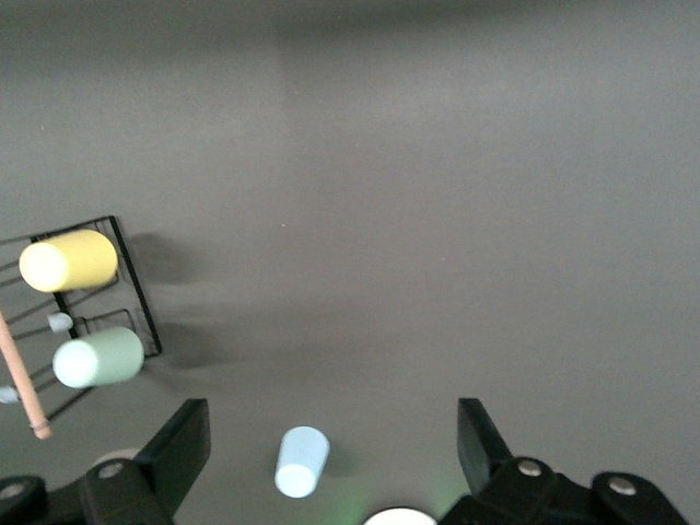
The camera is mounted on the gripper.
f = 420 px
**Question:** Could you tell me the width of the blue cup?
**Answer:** I'd say 0.074 metres.

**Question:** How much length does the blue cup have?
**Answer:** 0.106 metres.

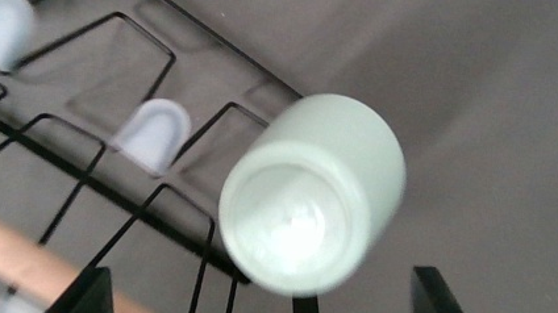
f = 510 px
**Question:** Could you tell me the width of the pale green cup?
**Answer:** I'd say 0.054 metres.

